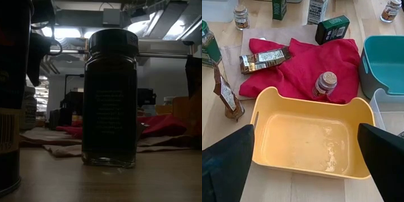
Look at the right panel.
Fingertip proximity: the cork-lidded jar located at (324,84) or the brown packet located at (265,60)?
cork-lidded jar
